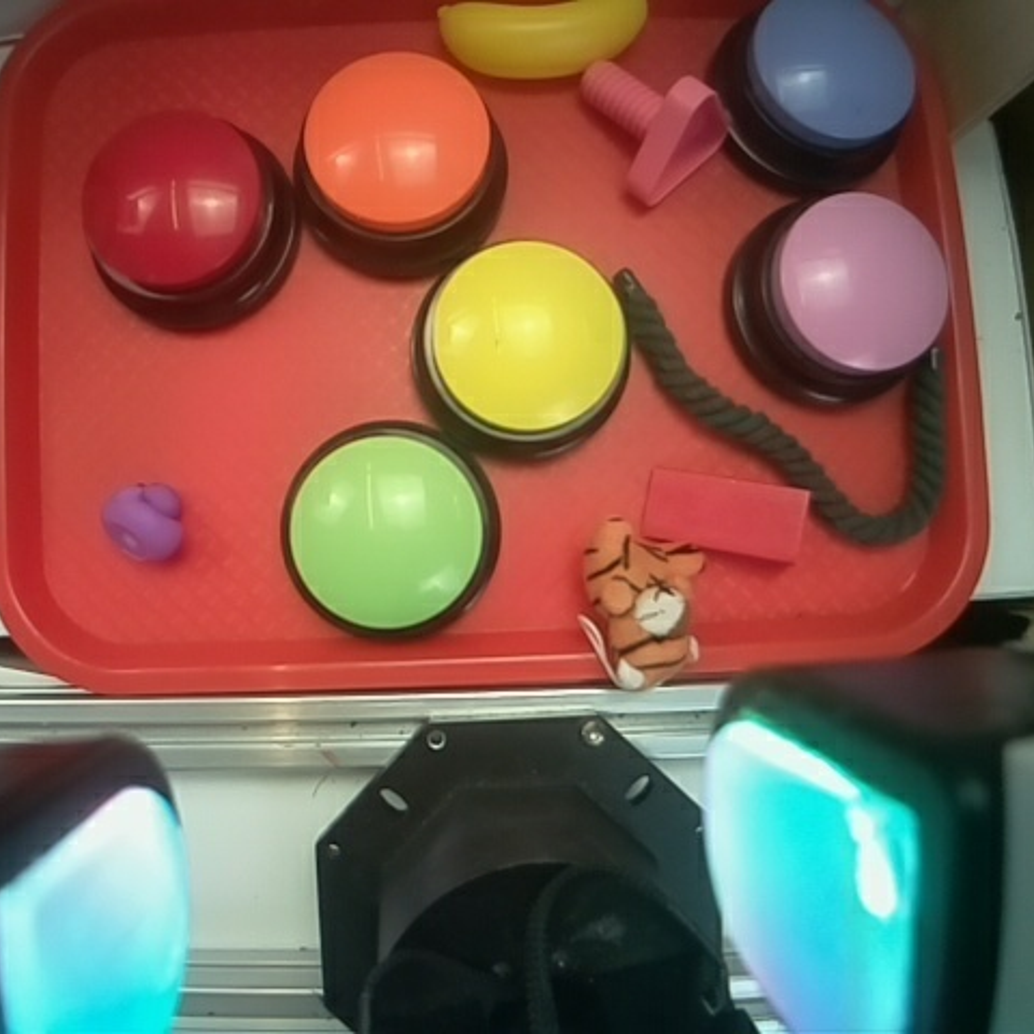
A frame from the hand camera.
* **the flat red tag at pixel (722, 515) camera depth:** 28.3 cm
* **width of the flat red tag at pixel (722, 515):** 3.0 cm
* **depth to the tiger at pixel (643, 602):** 25.7 cm
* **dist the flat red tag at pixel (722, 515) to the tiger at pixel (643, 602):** 5.7 cm
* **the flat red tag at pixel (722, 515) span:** 6.2 cm
